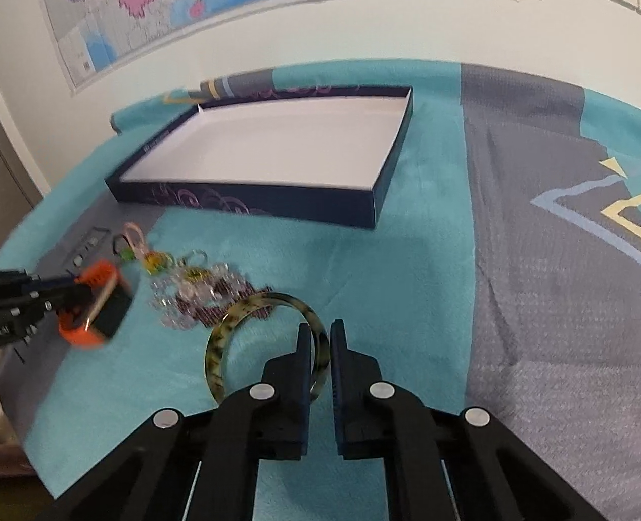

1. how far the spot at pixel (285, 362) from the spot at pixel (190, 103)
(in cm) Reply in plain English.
Estimated: 51.2 centimetres.
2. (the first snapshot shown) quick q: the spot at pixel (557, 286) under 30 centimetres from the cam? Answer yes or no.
Yes
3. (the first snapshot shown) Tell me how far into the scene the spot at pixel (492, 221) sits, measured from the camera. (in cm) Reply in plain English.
17.7 centimetres from the camera.
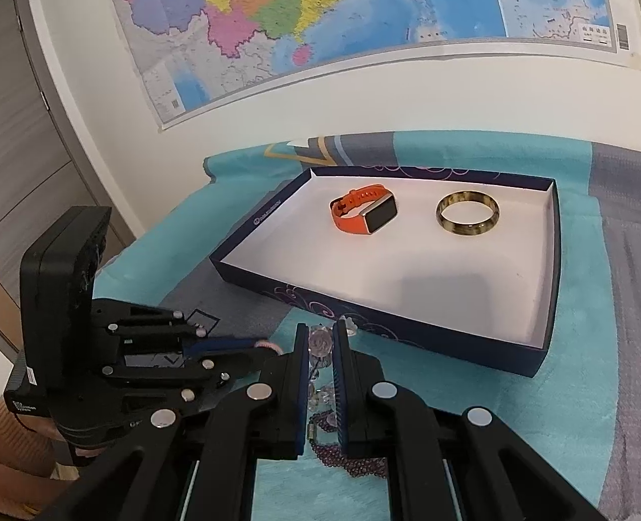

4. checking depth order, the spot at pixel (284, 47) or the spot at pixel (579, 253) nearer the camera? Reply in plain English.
The spot at pixel (579, 253) is closest.
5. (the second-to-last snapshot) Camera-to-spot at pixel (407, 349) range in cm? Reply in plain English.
13.6 centimetres or so.
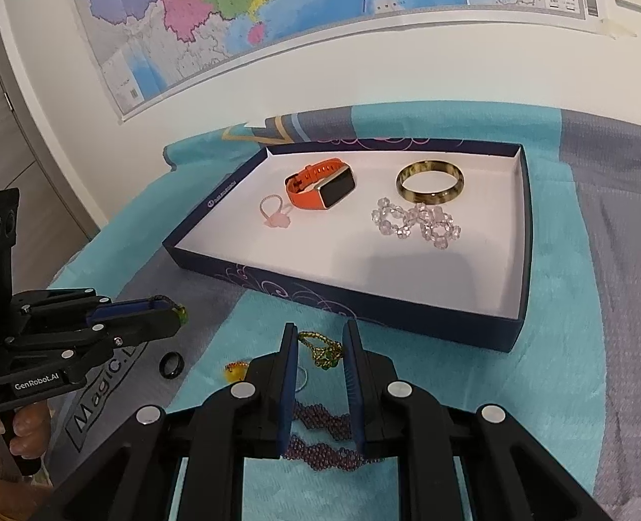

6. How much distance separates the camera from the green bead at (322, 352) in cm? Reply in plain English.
12.8 centimetres, roughly.
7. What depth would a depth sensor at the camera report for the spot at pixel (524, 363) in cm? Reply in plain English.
Around 13.1 centimetres.
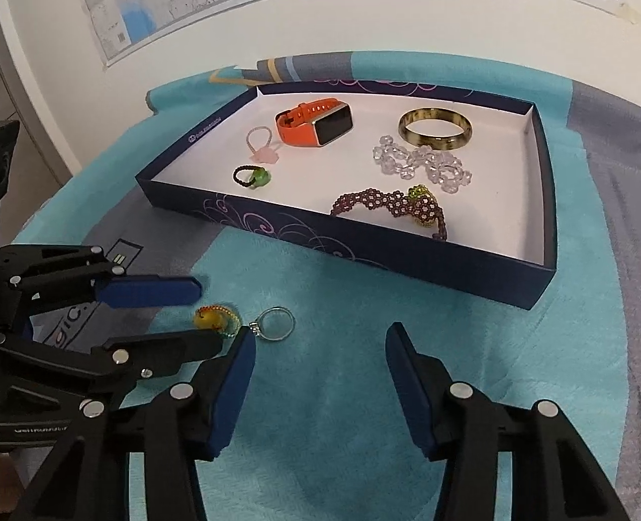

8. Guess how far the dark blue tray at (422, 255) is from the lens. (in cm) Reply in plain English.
Roughly 13.0 centimetres.
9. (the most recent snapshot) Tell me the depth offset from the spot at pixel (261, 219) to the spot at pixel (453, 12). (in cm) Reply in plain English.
Approximately 5.0 centimetres.
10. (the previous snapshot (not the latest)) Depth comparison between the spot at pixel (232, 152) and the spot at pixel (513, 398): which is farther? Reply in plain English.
The more distant is the spot at pixel (232, 152).
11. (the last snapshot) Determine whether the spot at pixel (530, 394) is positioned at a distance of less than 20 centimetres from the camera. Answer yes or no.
Yes
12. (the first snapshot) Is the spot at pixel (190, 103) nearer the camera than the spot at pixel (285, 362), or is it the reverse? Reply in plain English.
Looks like the spot at pixel (285, 362).
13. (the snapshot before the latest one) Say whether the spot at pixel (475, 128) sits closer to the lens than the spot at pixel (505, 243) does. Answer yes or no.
No
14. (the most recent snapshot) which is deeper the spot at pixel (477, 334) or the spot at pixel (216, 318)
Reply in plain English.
The spot at pixel (216, 318), I'd say.
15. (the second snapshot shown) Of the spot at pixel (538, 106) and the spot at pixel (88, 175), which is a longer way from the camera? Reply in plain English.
My answer is the spot at pixel (88, 175).
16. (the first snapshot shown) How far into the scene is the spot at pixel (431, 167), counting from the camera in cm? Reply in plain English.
22.7 centimetres.
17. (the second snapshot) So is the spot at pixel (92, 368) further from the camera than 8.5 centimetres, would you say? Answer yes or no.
Yes
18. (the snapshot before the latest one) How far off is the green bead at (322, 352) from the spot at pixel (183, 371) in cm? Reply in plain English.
Close to 12.5 centimetres.
